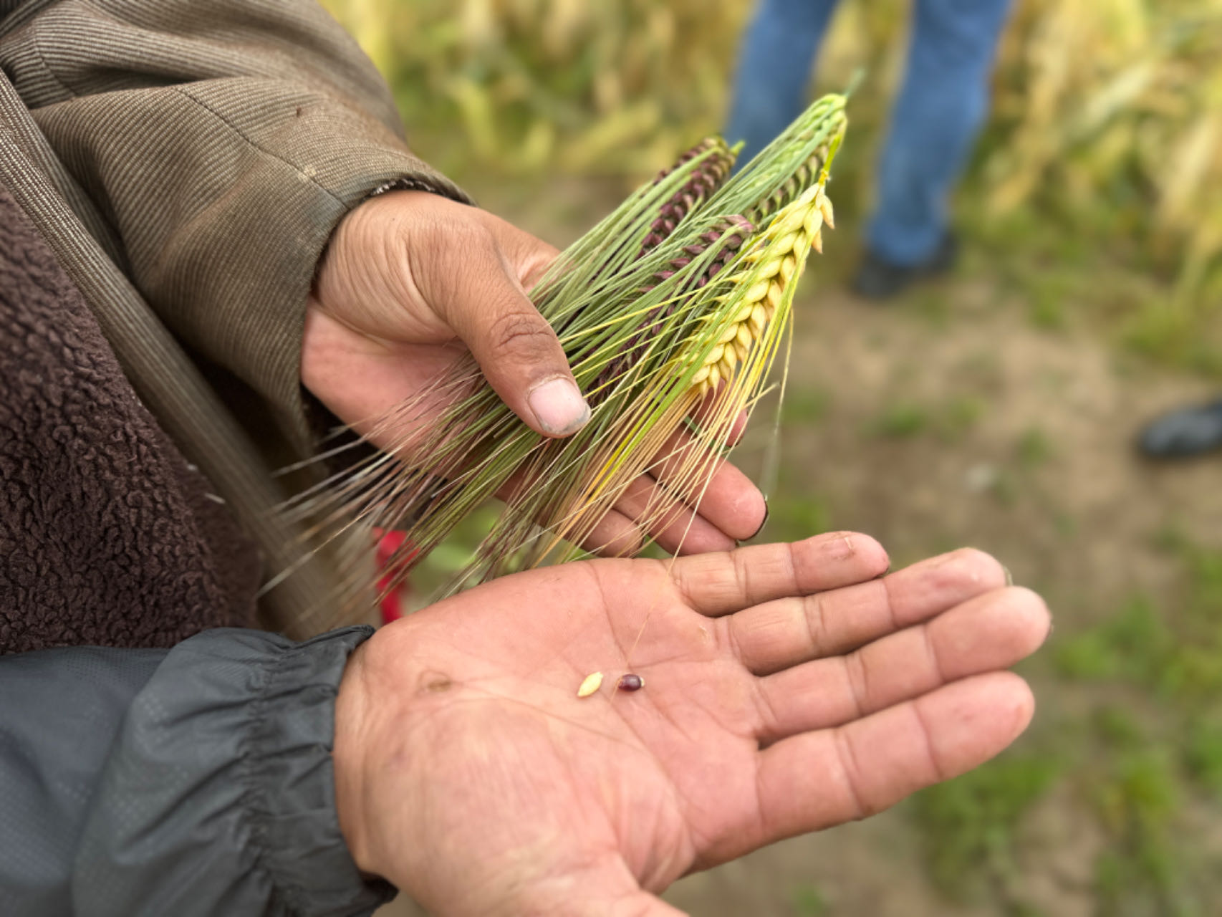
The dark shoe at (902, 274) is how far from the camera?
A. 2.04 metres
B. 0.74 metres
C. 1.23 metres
A
